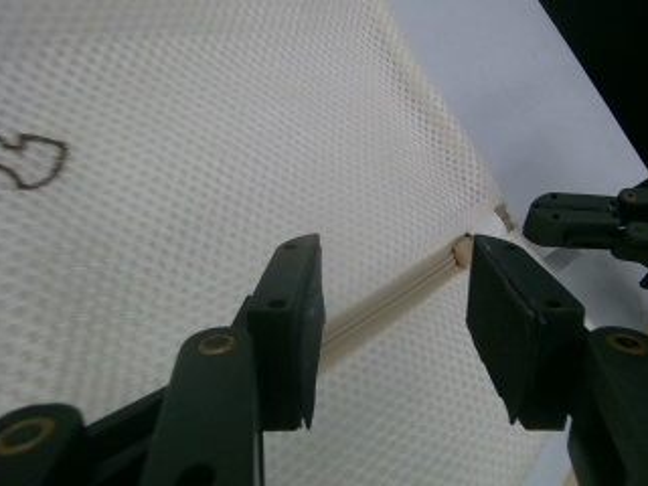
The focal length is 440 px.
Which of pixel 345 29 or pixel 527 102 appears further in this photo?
pixel 527 102

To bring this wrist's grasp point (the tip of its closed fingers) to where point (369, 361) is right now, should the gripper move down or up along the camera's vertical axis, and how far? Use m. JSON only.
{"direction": "down", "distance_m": 0.041}

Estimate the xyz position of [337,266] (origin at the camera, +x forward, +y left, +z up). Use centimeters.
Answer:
(18.0, -0.6, -1.0)

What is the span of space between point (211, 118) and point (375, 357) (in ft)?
0.379

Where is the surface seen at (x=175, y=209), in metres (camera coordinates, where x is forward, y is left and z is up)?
(0.158, 0.052, 0.012)

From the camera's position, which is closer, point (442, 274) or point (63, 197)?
point (63, 197)

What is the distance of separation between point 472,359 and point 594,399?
0.143 metres

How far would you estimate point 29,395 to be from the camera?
0.395ft

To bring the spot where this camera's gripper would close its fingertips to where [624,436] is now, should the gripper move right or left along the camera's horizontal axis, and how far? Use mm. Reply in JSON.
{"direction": "right", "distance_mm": 19}

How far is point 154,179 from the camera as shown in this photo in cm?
15.8

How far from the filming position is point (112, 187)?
0.151 meters

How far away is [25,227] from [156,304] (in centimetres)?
4.3

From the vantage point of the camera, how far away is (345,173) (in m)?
0.196

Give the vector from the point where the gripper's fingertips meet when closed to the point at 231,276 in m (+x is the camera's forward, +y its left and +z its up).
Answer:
(0.048, 0.051, -0.006)

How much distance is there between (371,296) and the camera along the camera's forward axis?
183 mm

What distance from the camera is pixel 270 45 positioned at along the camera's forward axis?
0.199 meters

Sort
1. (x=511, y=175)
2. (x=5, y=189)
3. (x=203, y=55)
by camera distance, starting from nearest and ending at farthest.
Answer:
(x=5, y=189) < (x=203, y=55) < (x=511, y=175)

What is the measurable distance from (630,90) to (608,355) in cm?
43.1

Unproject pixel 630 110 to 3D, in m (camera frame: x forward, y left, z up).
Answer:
(0.390, -0.288, 0.125)

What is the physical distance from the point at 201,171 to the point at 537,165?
0.225 m

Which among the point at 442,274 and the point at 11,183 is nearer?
the point at 11,183

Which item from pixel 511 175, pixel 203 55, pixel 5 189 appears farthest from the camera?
pixel 511 175

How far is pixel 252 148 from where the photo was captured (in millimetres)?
180

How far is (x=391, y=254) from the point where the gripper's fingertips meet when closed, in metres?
0.082

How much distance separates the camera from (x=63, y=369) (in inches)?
5.03

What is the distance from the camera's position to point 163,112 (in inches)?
6.58

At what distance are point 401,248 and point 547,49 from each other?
0.887ft
